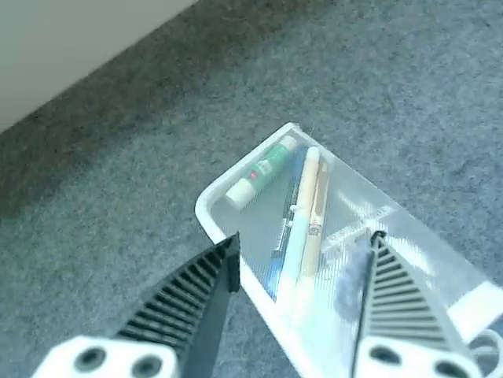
What's the minimum gripper opening that fits around the green glue stick at (266, 168), in mm? -> about 21 mm
Let me know the length of the green glue stick at (266, 168). I need it in mm. -> about 87 mm
Give me the range from the camera to the blue pen at (295, 165). I need it in mm. -> about 331 mm
